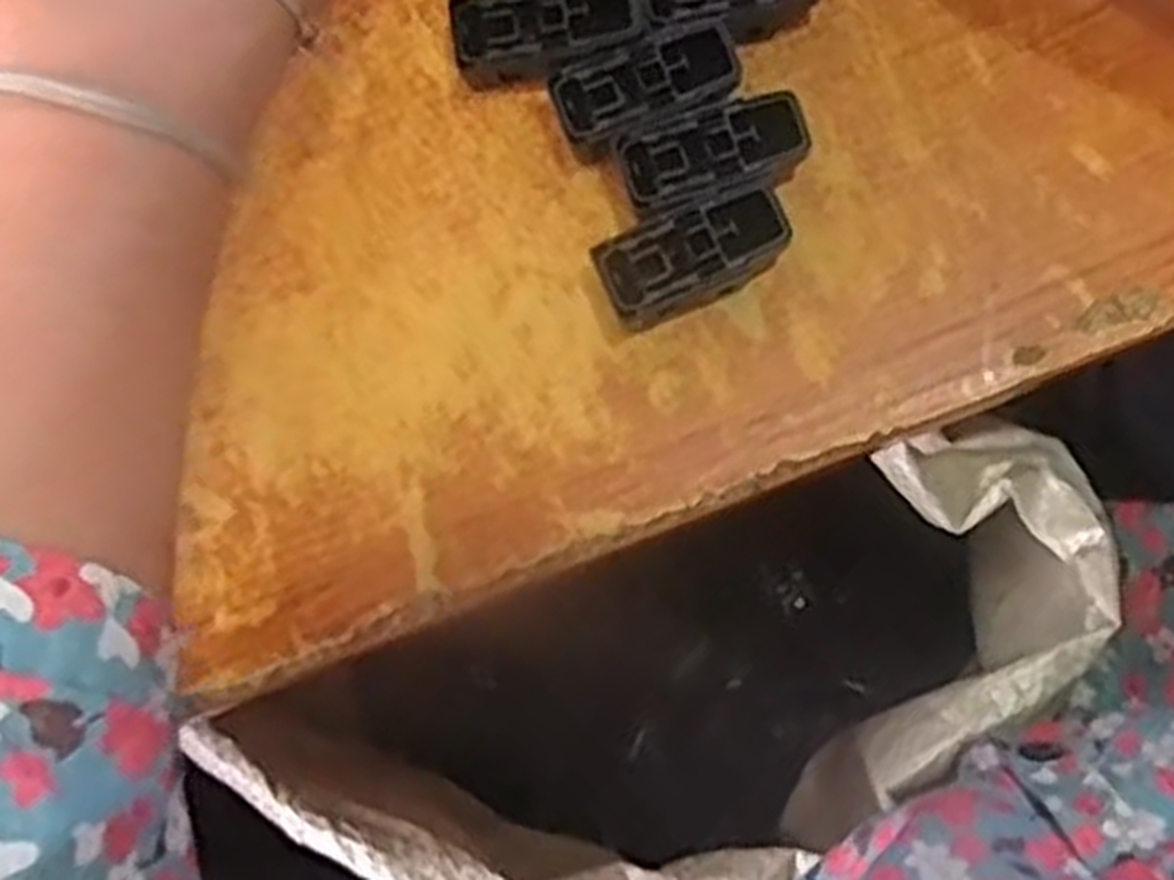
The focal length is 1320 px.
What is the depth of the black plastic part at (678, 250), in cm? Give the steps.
Endpoints: (604, 291), (788, 218)
Real size ~ 5.2 cm
Size in the image = sqrt((788 - 604)**2 + (291 - 218)**2) = 198 px
Depth = focal length * real size / size in the image = 1320 * 5.2 / 198 = 34.7 cm
